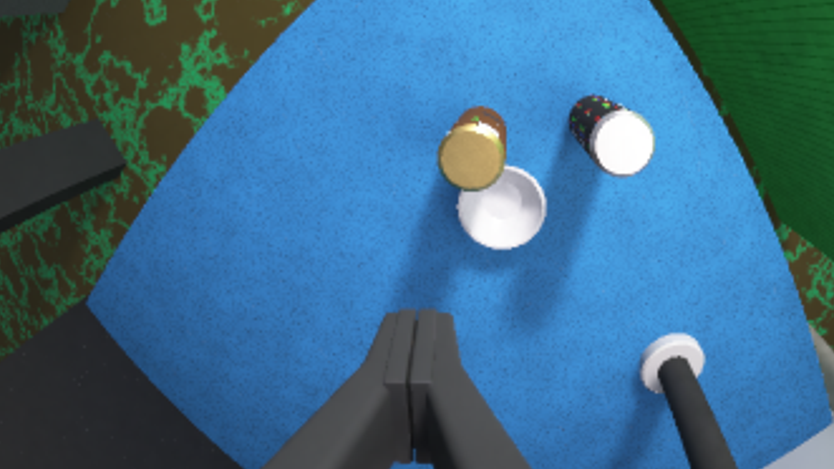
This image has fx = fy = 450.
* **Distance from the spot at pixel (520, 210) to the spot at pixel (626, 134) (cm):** 19
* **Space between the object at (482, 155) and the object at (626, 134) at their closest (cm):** 6
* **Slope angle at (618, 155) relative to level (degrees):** 1
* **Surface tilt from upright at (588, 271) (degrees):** 90
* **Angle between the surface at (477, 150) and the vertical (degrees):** 89
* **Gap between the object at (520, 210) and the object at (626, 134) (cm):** 6
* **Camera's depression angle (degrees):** 65
